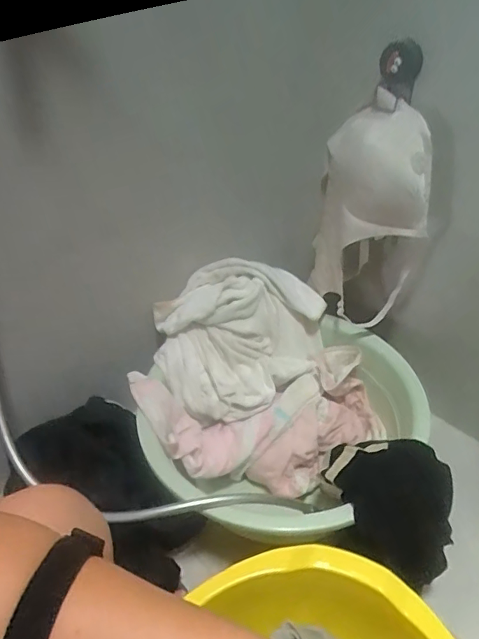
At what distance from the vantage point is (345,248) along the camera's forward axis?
783 millimetres

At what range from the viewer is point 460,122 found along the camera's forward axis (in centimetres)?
68.8

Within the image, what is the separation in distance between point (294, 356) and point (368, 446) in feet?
0.928

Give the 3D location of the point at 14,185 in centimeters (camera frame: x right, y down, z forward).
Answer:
(-30.6, -18.2, 64.6)

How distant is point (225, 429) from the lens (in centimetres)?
84.8

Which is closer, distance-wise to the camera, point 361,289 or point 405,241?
point 405,241

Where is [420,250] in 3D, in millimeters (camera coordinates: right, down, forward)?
(317, -121, 834)

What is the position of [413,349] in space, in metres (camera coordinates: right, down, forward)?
(0.340, 0.058, 0.930)

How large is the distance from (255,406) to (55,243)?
0.440 meters

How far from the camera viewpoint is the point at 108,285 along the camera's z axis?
3.287ft

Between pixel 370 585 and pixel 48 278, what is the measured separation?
0.731 m

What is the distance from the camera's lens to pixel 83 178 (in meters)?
0.610

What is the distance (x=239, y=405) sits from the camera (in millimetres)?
837

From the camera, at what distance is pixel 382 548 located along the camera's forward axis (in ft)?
2.079

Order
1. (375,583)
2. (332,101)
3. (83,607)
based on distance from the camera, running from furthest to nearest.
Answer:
(332,101)
(375,583)
(83,607)

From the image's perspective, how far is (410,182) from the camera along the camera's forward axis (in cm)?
68.8

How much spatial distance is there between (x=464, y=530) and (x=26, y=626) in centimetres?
76.6

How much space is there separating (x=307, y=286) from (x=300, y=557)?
508 millimetres

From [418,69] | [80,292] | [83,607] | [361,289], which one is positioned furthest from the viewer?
[361,289]

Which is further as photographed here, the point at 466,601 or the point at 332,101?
the point at 332,101

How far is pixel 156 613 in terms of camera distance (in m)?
0.237

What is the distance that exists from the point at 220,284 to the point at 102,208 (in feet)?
0.900
